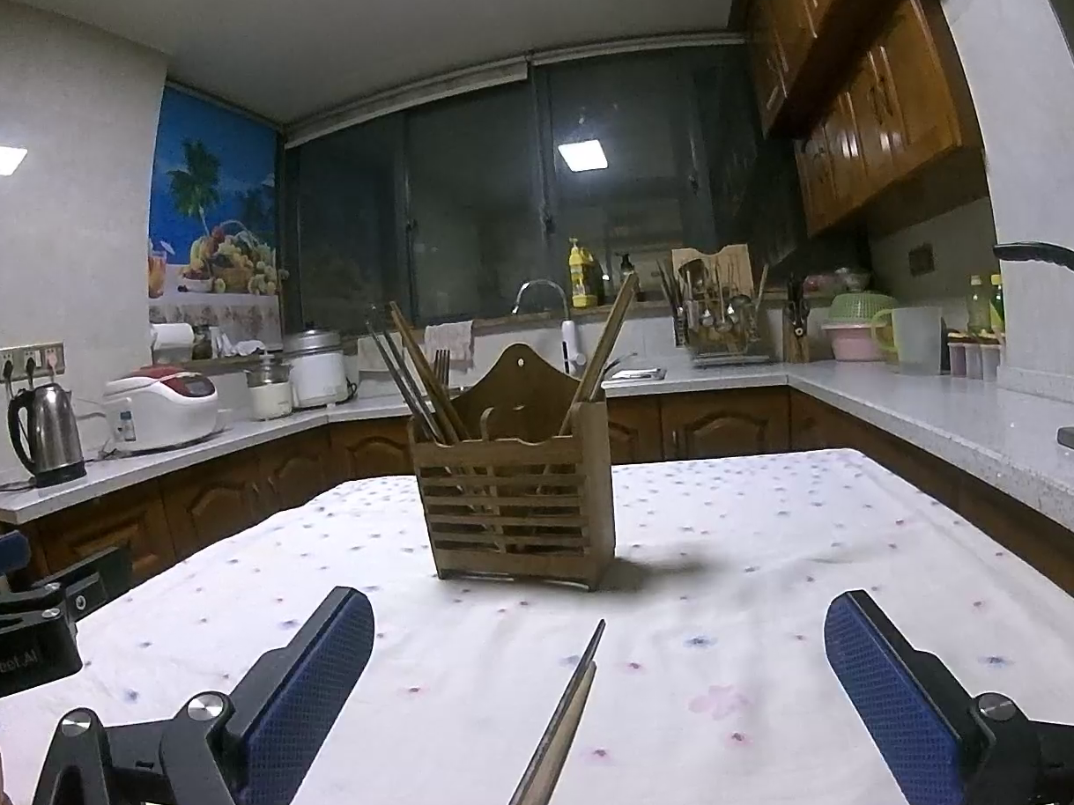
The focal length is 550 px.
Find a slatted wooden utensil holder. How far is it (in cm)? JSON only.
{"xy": [518, 499], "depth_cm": 39.8}
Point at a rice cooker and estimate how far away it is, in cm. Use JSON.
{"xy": [155, 408], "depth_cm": 103.2}
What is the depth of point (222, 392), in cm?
167.4
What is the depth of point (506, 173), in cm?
212.7
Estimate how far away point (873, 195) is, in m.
1.205
